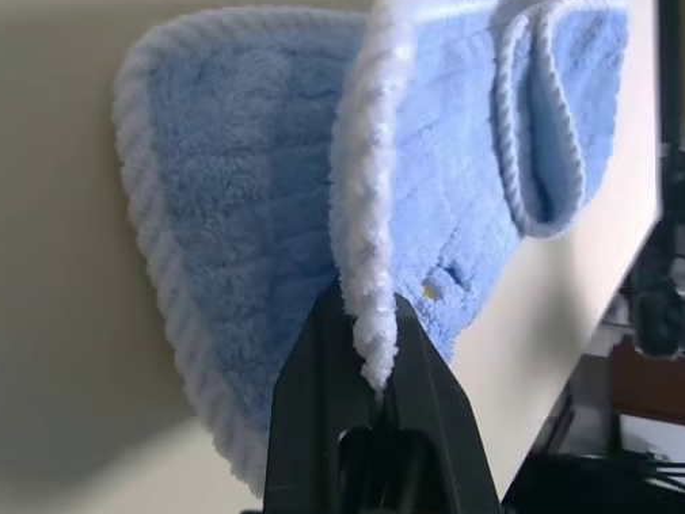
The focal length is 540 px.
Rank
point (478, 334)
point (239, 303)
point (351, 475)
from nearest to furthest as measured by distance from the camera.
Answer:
point (351, 475)
point (239, 303)
point (478, 334)

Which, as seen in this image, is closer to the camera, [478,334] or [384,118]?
[384,118]

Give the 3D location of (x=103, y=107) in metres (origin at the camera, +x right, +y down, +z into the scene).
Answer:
(-0.050, -0.031, 0.108)

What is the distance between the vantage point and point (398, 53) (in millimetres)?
115

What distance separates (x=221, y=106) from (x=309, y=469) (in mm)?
77

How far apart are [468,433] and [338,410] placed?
2.1 centimetres

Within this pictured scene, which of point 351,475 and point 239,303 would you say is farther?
point 239,303

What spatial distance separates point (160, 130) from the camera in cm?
10.8

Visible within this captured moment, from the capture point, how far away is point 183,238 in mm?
111

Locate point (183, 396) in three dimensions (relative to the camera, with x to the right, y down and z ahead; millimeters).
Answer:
(-37, 32, 121)

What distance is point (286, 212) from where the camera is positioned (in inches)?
4.66

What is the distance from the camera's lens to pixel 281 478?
75mm

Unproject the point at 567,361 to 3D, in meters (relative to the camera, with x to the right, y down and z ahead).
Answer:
(0.161, 0.075, 0.392)

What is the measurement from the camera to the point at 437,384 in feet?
0.303

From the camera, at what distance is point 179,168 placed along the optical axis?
109 millimetres

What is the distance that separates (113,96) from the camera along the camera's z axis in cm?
11.0

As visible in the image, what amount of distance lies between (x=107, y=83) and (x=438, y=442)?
95 mm

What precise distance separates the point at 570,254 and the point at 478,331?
15.9 cm

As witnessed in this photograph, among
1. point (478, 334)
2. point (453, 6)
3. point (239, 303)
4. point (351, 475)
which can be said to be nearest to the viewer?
point (351, 475)

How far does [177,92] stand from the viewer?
0.111 metres

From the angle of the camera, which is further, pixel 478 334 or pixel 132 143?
pixel 478 334

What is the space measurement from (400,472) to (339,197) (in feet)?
0.169

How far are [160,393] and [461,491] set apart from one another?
7.3cm
